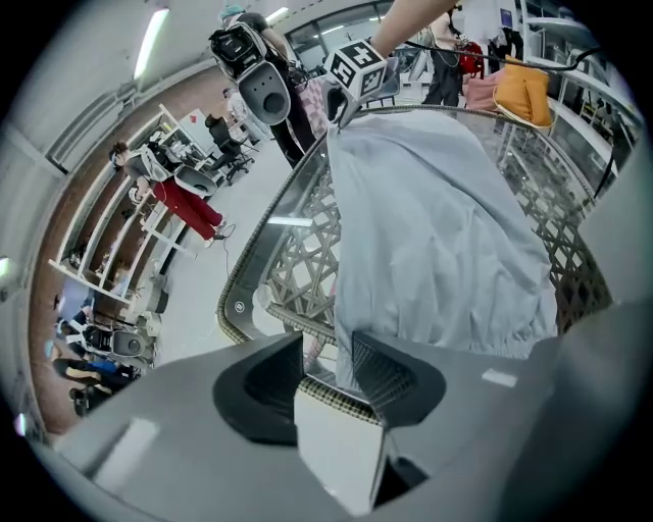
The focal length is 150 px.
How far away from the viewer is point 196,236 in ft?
6.653

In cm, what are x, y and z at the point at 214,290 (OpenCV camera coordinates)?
(-107.2, 32.1, 129.3)

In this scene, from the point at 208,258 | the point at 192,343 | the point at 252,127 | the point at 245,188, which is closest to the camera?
the point at 192,343

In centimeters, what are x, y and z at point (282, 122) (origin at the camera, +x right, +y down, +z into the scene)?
(-36.3, -115.2, 103.4)

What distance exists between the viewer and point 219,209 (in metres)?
2.100

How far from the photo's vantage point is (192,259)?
5.737 feet

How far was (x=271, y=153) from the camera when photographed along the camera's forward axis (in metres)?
2.469

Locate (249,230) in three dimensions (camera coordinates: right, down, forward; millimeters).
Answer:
(-789, -278, 1502)

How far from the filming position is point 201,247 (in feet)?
5.852

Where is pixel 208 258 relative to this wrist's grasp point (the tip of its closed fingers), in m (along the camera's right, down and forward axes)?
(-1.392, -0.039, 1.466)

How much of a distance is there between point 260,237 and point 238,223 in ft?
5.615

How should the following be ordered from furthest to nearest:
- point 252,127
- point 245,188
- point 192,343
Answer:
point 252,127 > point 245,188 > point 192,343

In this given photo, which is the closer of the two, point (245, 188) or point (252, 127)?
point (245, 188)

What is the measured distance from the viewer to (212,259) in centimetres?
153.2

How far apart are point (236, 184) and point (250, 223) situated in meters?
1.434

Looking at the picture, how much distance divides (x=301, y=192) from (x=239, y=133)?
14.528 ft

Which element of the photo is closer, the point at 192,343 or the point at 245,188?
the point at 192,343

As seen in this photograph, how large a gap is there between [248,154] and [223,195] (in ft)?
5.100

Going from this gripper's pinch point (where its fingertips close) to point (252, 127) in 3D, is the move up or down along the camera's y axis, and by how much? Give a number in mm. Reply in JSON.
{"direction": "up", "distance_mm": 3447}

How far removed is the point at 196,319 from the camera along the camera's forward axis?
121.8cm

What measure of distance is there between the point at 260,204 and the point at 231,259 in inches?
28.52

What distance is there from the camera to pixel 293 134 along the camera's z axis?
1.138 m

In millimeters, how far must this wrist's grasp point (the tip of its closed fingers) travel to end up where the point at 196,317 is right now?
1815

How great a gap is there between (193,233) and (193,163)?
1.678m

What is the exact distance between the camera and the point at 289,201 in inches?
11.12
